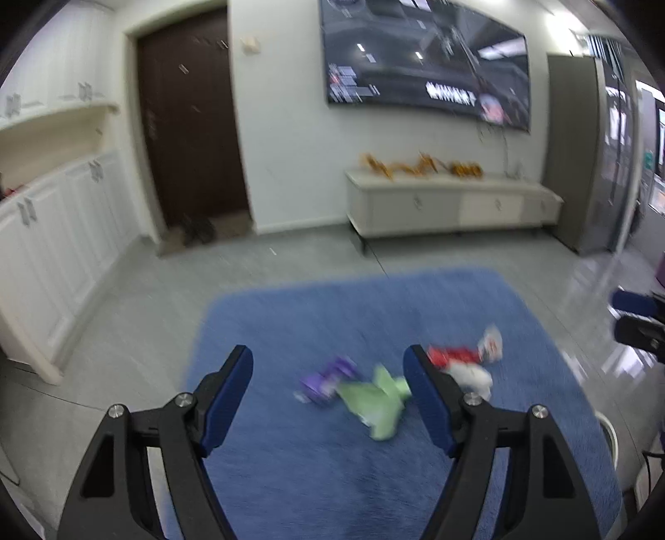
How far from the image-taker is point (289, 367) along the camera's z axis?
32.9 cm

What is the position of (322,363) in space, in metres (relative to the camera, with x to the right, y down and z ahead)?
(-0.009, 0.112, 0.332)

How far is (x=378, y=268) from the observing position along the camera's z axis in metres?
1.327

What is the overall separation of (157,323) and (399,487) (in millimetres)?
1277

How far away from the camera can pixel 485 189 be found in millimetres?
1292

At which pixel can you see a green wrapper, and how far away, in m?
(375, 399), 0.249 m

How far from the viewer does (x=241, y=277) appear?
1339mm

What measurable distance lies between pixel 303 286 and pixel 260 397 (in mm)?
225

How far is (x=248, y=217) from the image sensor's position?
6.604 feet

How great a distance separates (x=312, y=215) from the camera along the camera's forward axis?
1574mm

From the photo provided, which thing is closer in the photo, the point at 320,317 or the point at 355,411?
the point at 355,411

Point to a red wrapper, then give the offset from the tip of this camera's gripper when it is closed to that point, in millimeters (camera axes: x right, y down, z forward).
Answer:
[450,355], offset (160, 64, 166)

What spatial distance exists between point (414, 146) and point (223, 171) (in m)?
1.479

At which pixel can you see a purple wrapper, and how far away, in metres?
[326,380], 0.281 metres

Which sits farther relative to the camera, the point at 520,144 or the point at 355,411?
the point at 520,144

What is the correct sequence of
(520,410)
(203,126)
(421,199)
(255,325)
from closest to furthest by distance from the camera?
(520,410) < (255,325) < (421,199) < (203,126)

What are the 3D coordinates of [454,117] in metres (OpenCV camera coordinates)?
(0.808, -1.048, 1.255)

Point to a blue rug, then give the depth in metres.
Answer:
(333, 478), 0.207 metres

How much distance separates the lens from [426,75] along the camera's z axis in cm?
103.0

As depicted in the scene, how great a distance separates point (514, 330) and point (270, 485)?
41.6 centimetres

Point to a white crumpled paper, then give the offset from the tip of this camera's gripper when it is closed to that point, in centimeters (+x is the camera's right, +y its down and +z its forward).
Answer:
(473,378), offset (17.8, 8.7, 13.0)

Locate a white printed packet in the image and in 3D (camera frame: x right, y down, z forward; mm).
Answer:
[490, 345], at (220, 89, 290)

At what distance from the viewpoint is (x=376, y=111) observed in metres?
1.214
